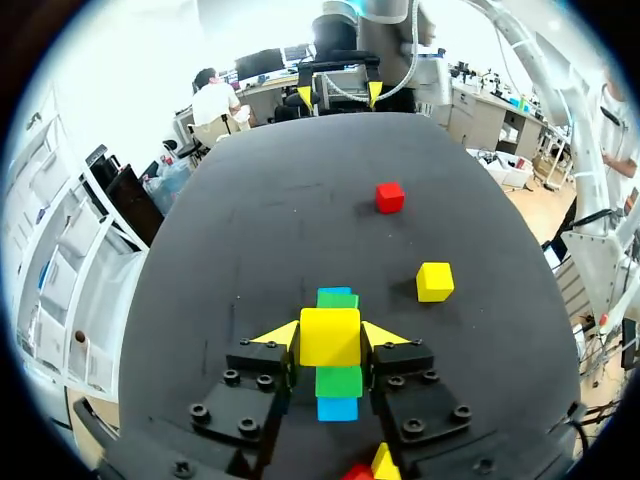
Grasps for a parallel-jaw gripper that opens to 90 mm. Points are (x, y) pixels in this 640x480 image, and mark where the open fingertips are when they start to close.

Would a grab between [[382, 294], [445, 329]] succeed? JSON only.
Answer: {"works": false, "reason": "misses"}

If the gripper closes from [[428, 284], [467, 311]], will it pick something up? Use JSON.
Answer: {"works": false, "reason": "finger_hits_object"}

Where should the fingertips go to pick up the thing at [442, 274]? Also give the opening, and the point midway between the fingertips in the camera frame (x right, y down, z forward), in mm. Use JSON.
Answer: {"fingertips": [[411, 273], [451, 299]], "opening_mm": 54, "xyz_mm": [109, 45, 203]}

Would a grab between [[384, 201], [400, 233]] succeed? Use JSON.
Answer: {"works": false, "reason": "finger_hits_object"}

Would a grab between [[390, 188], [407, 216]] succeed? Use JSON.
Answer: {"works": true}

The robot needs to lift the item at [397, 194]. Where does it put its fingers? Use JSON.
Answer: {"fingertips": [[370, 205], [405, 200]]}

